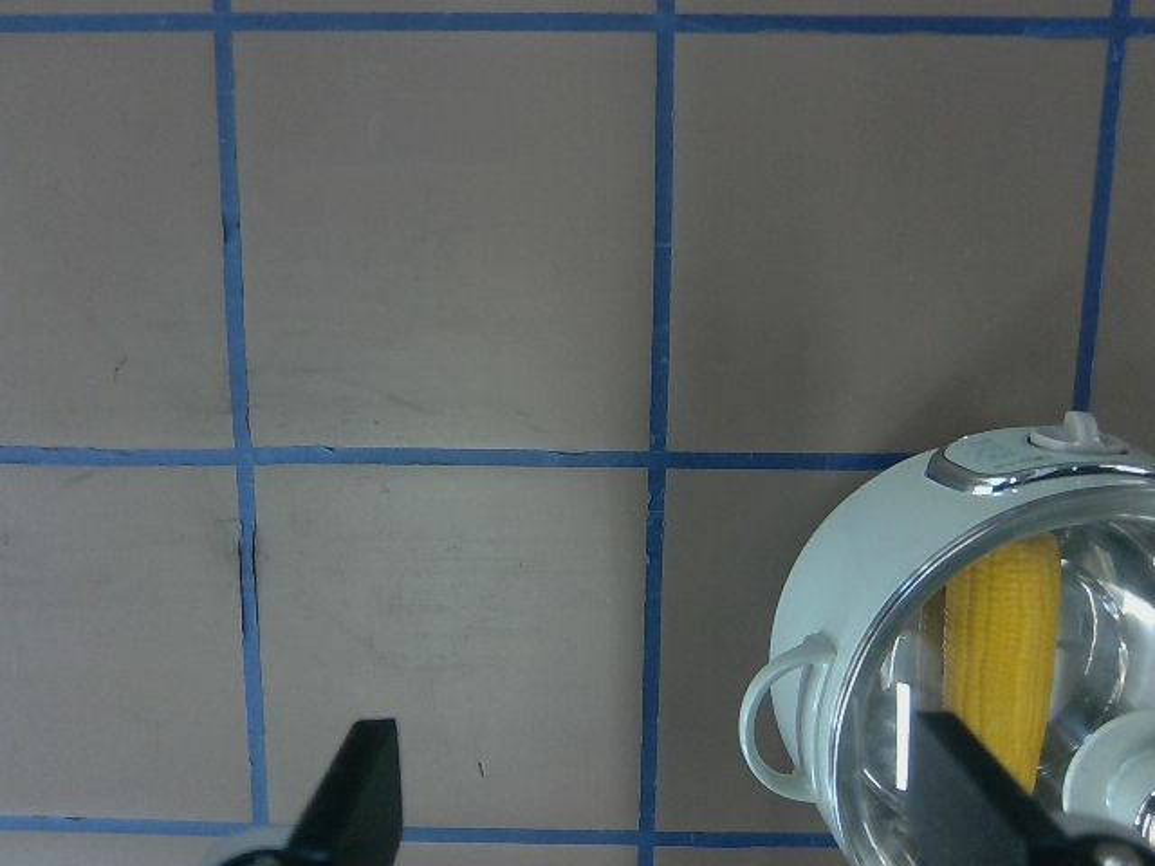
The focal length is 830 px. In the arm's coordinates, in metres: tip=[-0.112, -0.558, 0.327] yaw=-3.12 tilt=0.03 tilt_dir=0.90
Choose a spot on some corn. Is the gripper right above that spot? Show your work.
Corn: pixel (1000, 630)
Spot straight below the gripper: (616, 461)
Offset right in the image ≈ 0.181 m
Offset up in the image ≈ -0.067 m
Image right, in the arm's axes = (cos(yaw), sin(yaw)) = (cos(-3.12), sin(-3.12)) = (-1.000, -0.022)
Image up, in the arm's axes = (-sin(yaw), cos(yaw)) = (0.022, -1.000)
Move = offset right × image right + offset up × image up = 0.181 × (-1.000, -0.022) + (-0.067) × (0.022, -1.000) = (-0.182, 0.063) m
Goal = tip + move = (-0.112, -0.558) + (-0.182, 0.063) = (-0.294, -0.495) m
Length of the move = √((-0.182)² + 0.063²) = 0.193 m
Lined up (within 0.02 m)? 0.193 ≥ 0.02, so no
